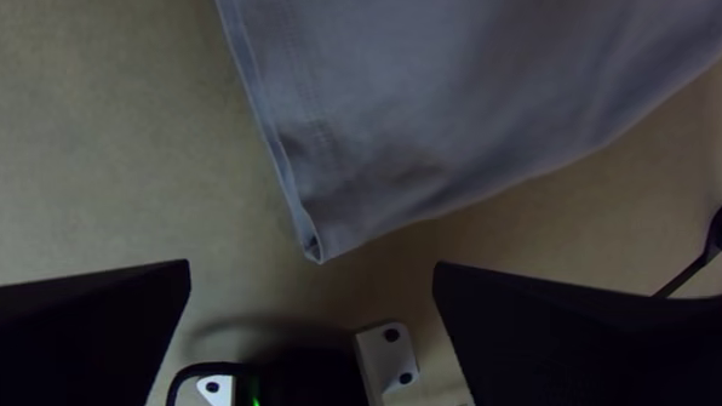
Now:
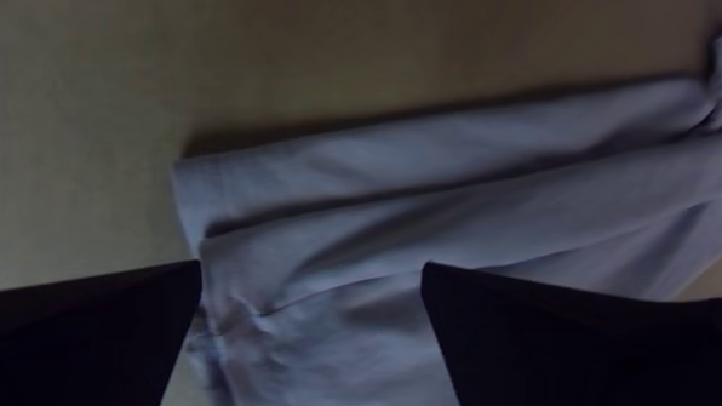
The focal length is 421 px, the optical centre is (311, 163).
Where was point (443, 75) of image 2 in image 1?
out of view
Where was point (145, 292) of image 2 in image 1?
on the gripper
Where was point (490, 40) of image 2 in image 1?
out of view
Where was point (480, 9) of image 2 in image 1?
out of view
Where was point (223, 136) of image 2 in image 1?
out of view
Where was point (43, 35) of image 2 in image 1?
out of view
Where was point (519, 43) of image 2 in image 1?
out of view
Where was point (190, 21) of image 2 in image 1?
out of view
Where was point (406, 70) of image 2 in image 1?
out of view
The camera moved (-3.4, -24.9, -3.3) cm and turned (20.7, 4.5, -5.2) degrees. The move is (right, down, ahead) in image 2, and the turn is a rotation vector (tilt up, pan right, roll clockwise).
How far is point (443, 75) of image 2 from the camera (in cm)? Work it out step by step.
In image 1: out of view, so can't triangulate
Depth ≈ 19.6 cm
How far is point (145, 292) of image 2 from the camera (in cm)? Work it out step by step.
In image 1: it moves with the camera, so can't triangulate
Depth ≈ 7.9 cm
